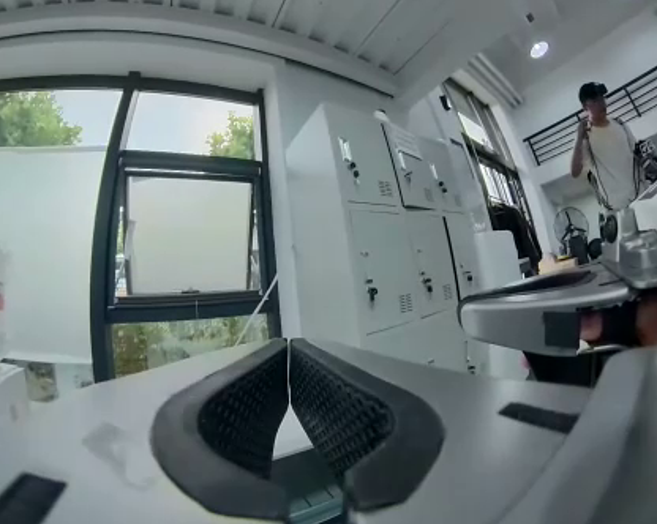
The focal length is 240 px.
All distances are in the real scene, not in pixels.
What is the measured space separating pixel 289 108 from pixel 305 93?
0.226 meters

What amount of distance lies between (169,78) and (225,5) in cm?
63.6

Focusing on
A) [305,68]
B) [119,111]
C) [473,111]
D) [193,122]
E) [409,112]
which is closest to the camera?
[119,111]

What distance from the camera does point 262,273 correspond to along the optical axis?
1321 mm

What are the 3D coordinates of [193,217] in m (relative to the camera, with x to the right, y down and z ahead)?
(-0.790, -0.251, 1.241)

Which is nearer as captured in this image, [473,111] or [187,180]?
[187,180]

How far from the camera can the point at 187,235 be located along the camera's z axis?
48.11 inches

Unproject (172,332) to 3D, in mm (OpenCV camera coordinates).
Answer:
(-807, 405, 1104)

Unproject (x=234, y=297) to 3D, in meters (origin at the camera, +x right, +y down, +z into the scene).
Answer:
(-0.505, 0.206, 1.246)

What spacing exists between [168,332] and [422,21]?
9.062ft

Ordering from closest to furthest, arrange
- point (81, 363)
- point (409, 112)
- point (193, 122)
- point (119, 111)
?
point (81, 363)
point (119, 111)
point (193, 122)
point (409, 112)

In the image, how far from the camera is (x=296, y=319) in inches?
45.00

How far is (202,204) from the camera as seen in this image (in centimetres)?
127.0

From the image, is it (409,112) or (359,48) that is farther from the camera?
(409,112)

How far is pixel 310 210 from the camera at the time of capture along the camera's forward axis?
0.986m

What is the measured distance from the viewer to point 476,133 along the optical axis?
11.921ft

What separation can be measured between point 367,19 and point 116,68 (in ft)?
6.021

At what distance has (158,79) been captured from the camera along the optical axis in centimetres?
106.8

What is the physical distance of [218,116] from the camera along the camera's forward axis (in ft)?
4.385

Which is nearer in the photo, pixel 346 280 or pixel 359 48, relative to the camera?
pixel 346 280

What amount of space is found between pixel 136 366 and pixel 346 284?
1.169 m

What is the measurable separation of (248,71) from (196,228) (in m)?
1.147

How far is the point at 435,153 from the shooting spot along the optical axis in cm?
121.4
